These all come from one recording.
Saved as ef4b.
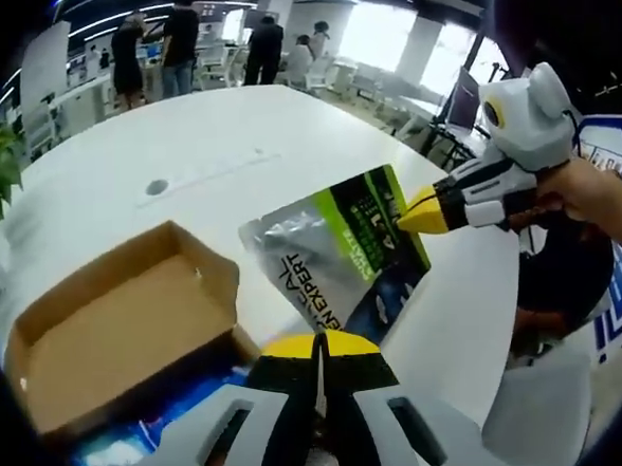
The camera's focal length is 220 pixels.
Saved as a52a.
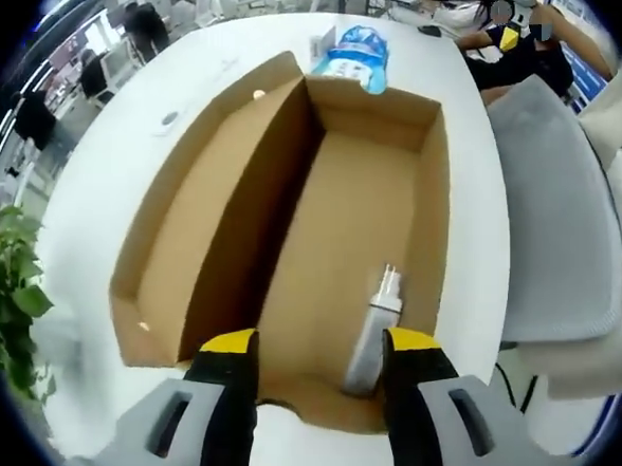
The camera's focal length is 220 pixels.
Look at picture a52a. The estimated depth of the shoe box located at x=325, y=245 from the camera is 9 in.
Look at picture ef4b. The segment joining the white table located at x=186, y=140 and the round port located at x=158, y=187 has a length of 7 in.
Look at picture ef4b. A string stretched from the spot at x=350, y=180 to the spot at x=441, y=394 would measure 10 in.
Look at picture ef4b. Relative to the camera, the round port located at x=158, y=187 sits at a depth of 12 in.
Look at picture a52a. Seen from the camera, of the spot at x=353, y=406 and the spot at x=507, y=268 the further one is the spot at x=507, y=268.
